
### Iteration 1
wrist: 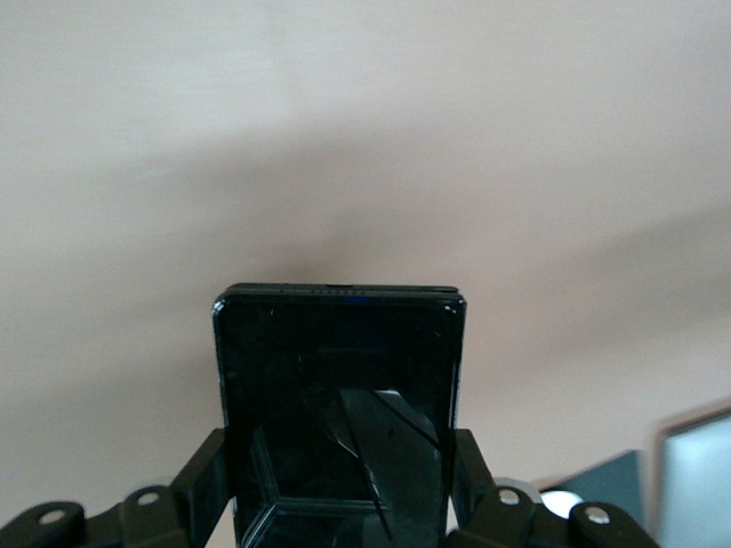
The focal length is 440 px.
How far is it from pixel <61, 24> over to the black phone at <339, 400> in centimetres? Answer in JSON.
{"answer_cm": 24.2}

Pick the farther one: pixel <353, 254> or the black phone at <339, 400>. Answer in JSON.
{"answer": "pixel <353, 254>"}

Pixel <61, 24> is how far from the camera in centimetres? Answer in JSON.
{"answer_cm": 22.8}

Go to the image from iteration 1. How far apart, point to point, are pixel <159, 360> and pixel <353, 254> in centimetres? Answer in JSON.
{"answer_cm": 15.5}

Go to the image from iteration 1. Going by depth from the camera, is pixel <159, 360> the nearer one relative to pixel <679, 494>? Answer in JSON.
{"answer": true}


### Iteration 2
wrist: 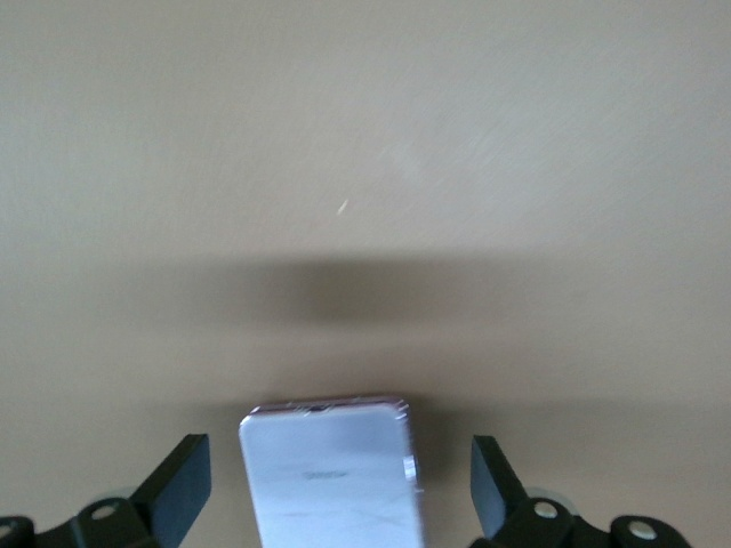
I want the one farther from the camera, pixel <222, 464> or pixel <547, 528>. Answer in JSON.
{"answer": "pixel <222, 464>"}

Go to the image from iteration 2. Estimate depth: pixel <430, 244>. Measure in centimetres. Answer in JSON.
{"answer_cm": 17.7}

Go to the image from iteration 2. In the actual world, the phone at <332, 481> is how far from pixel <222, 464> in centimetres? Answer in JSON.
{"answer_cm": 5.9}

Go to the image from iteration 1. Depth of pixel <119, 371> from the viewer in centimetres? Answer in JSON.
{"answer_cm": 30.6}

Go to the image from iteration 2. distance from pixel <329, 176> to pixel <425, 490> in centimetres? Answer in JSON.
{"answer_cm": 14.0}

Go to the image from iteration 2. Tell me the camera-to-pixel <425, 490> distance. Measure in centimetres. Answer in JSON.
{"answer_cm": 19.3}

